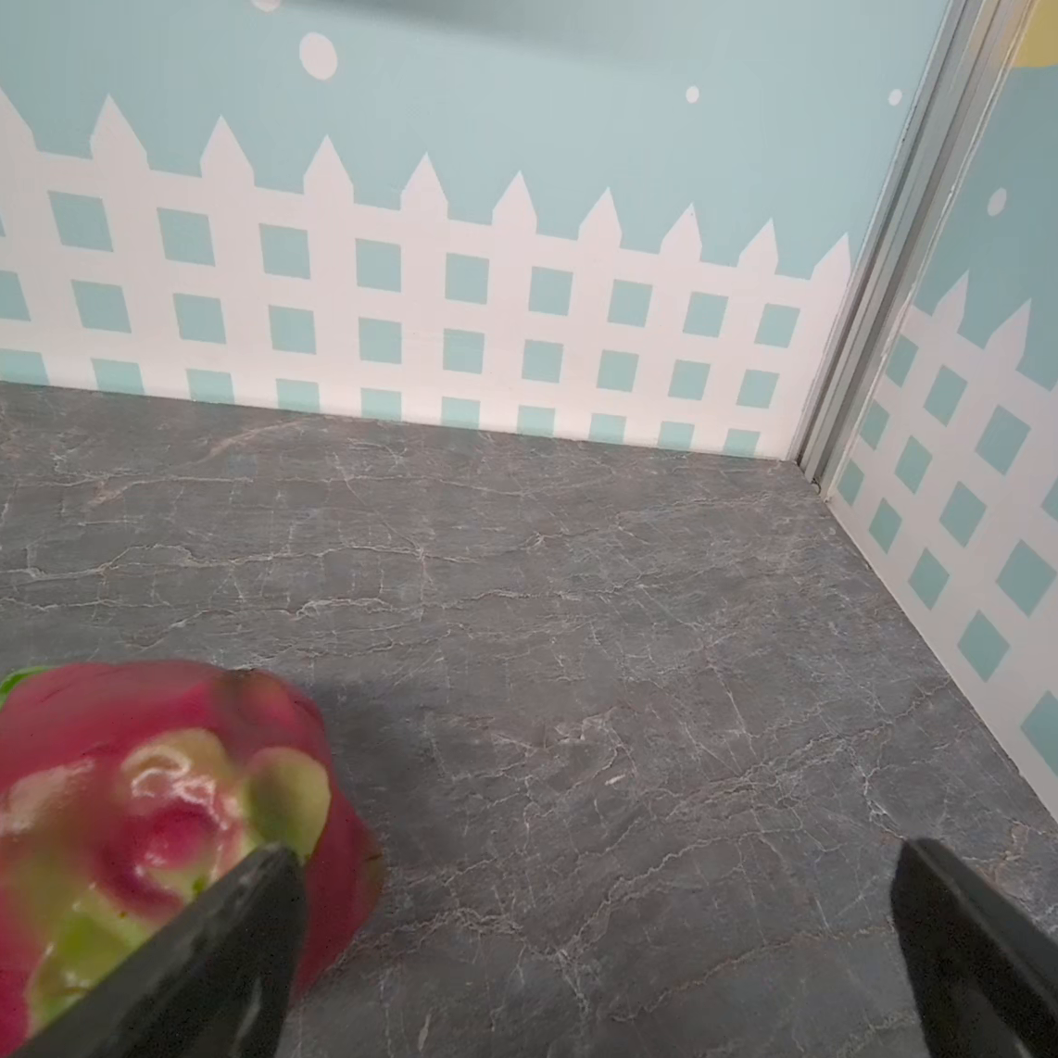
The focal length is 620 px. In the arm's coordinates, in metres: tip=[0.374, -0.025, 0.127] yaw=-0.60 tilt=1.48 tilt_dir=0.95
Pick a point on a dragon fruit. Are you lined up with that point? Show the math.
Dragon fruit: at (134, 774)
Where the gripper would land if it went straight down: below the image
Offset right in the image ≈ -0.086 m
Offset up in the image ≈ 0.026 m
Image right, in the arm's axes = (cos(yaw), sin(yaw)) = (cos(-0.60), sin(-0.60)) = (0.825, -0.565)
Image up, in the arm's axes = (-sin(yaw), cos(yaw)) = (0.565, 0.825)
Move = offset right × image right + offset up × image up = -0.086 × (0.825, -0.565) + 0.026 × (0.565, 0.825) = (-0.056, 0.070) m
New position = tip + move = (0.374, -0.025) + (-0.056, 0.070) = (0.318, 0.045) m
Distance to move = √((-0.056)² + 0.070²) = 0.090 m
Lined up (within 0.02 m)? 0.090 ≥ 0.02, so no
